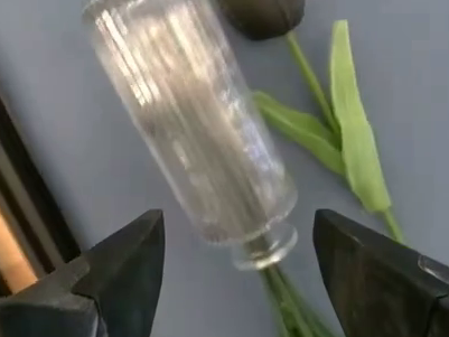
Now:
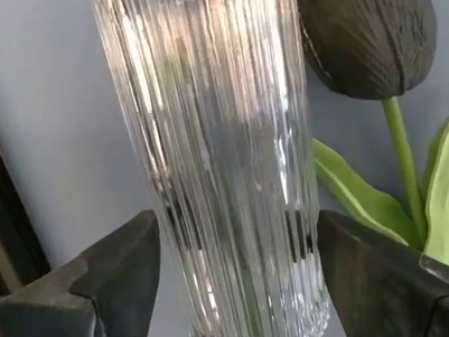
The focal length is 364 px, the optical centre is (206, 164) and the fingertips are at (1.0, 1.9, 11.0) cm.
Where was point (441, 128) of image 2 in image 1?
[328, 52]
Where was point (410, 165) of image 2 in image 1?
[315, 82]
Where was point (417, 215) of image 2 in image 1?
[331, 120]
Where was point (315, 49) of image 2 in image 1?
[228, 9]
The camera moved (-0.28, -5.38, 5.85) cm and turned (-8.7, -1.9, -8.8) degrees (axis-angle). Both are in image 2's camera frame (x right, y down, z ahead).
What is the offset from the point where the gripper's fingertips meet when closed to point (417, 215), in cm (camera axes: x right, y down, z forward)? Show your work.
Match in image 1: (331, 120)
Lens distortion: small
Corrected for the turn = (331, 120) rotated by (8.7, 1.9, 8.8) degrees = (358, 83)
Disparity in y = 83 - 215 = -132 px
Pixels from centre = 83 - 164 = -81 px
Depth = (focal length * move down - pixels from centre * move ahead) / disparity = (364 * (-5.38) - (-81) * 5.85) / (-132) = (-1958.32 - (-473.85)) / (-132) = -1484.47 / (-132) = 11.2 cm
Right of the camera = (x - centre x) * depth / focal length = (417 - 206) * 11.2 / 364 = 6.5 cm
Down from the camera = (y - centre y) * depth / focal length = (215 - 164) * 11.2 / 364 = 1.6 cm
From the fingertips = (right, down, depth) - fingertips = (6.5, 1.6, 11.2) - (1.0, 1.9, 11.0) = (5.5, -0.3, 0.2) cm
If I closed now, would that point be between the fingertips? no
